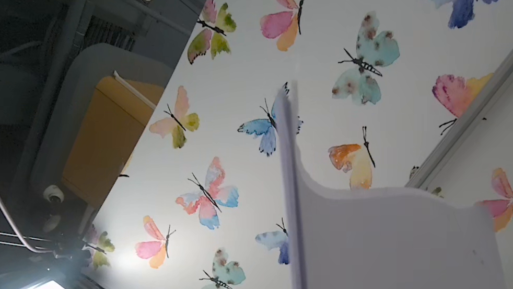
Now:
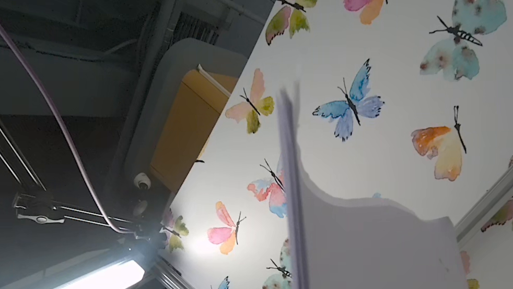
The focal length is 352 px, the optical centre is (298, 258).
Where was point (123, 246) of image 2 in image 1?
[39, 266]
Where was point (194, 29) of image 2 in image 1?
[107, 34]
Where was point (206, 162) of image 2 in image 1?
[131, 176]
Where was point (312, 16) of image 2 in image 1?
[232, 40]
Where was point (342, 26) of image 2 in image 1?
[261, 51]
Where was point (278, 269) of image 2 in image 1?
[211, 279]
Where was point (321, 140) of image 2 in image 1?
[246, 155]
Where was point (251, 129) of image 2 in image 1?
[177, 144]
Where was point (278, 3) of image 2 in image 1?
[198, 26]
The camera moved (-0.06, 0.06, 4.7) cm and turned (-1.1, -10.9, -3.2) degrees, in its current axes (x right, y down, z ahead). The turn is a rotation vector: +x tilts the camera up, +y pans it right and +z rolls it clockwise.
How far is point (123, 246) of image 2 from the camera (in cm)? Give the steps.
Match in image 1: (39, 266)
Lens distortion: small
Corrected for the turn = (39, 266) rotated by (1.1, 10.9, 3.2) degrees = (131, 248)
Shift in x = 131 - 123 = 8 px, too small to triangulate
Depth by eye ≈ 84.5 cm
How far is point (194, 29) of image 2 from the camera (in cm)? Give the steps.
Match in image 1: (107, 34)
Lens distortion: small, but non-square pixels can throw off triangulation
Depth by eye ≈ 242.4 cm
